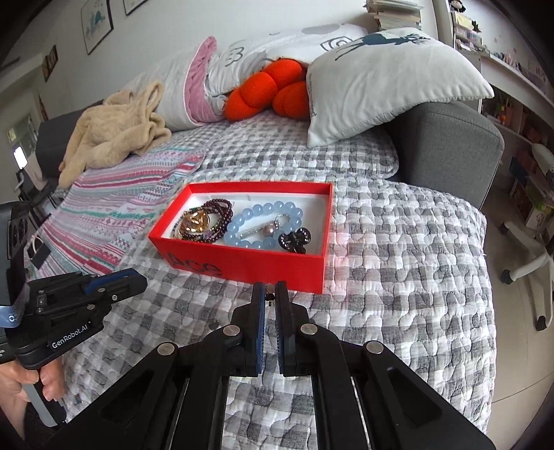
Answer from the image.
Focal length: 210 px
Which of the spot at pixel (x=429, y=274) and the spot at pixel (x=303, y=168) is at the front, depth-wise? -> The spot at pixel (x=429, y=274)
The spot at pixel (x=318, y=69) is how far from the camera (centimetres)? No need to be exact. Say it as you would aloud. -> Thirty-seven centimetres
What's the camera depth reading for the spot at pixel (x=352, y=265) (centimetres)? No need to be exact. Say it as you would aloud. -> Twenty centimetres
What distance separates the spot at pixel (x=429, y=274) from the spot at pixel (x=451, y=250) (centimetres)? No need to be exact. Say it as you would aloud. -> Five centimetres
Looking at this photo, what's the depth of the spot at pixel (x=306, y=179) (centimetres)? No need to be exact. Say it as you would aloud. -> Thirty-two centimetres
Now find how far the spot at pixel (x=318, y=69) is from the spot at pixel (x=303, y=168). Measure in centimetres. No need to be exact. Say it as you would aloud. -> Twenty-six centimetres
